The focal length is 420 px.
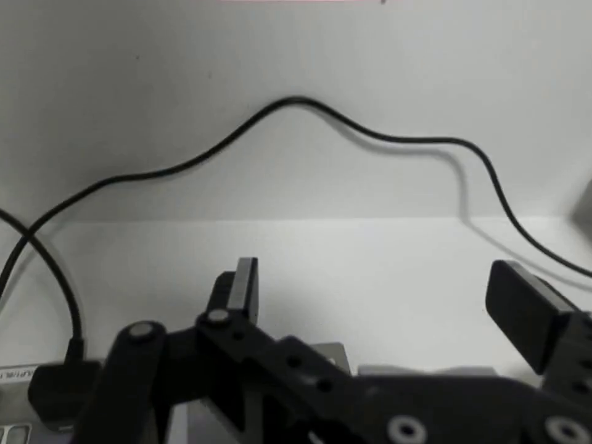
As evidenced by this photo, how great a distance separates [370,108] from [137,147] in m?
0.230

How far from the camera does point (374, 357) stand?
0.406 metres

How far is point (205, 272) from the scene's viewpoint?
1.458 feet

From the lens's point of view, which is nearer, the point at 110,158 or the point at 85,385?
the point at 85,385

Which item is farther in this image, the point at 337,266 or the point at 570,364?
the point at 337,266

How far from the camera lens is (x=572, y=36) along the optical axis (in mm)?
403

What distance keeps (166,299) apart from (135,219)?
0.361ft

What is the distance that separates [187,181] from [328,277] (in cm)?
18.4

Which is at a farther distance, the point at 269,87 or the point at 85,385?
the point at 269,87

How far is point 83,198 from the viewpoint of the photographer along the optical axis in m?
0.423

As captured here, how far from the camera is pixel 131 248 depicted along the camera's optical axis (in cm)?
45.0

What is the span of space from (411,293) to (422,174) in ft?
0.461

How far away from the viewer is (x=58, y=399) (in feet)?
1.017

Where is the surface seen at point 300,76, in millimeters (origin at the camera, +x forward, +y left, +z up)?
(383, -4, 133)

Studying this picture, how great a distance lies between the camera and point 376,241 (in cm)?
51.6

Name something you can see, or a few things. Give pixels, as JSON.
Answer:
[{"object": "unplugged socket", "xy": [337, 354]}]

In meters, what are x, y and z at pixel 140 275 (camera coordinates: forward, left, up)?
(0.428, 0.158, -0.055)

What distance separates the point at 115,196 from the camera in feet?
1.450
